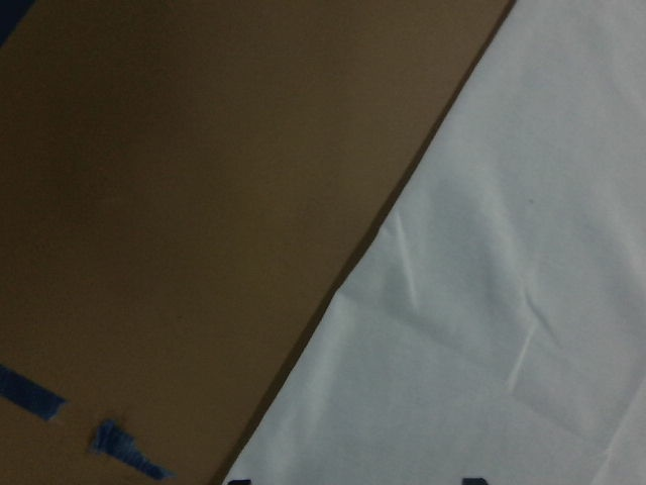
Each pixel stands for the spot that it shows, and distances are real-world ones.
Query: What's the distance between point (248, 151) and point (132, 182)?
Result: 45 mm.
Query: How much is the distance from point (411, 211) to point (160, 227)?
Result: 99 mm.
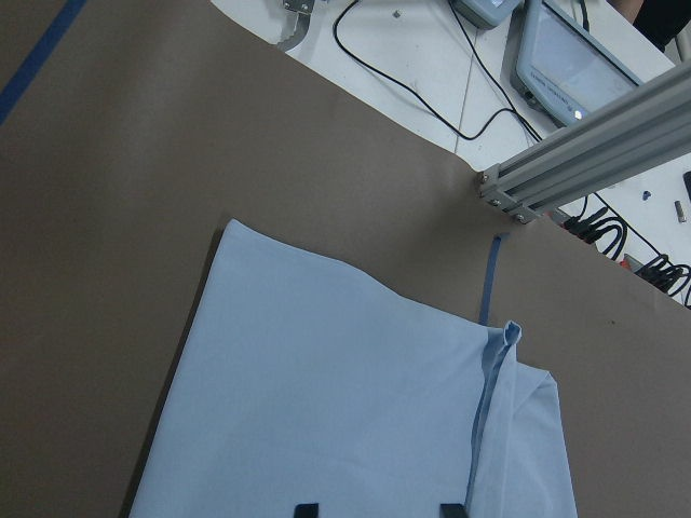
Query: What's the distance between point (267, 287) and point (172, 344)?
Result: 76 mm.
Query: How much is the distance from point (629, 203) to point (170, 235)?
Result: 781 mm.
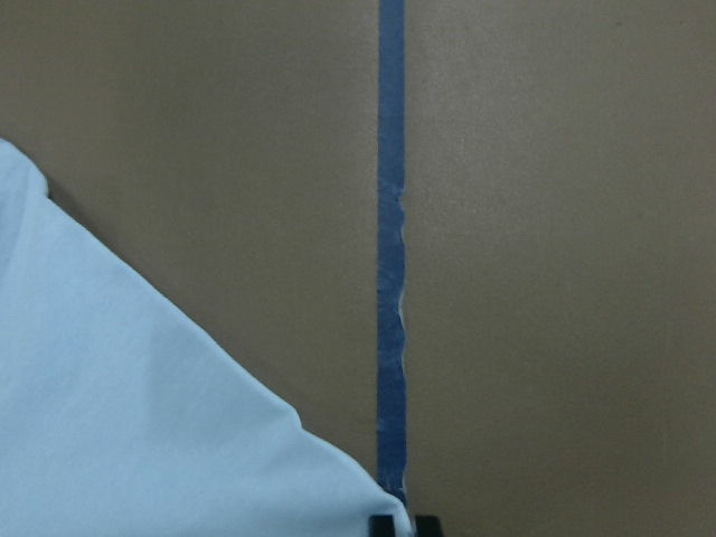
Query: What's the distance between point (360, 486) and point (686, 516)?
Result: 108 mm.
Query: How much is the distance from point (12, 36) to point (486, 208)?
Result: 210 mm.
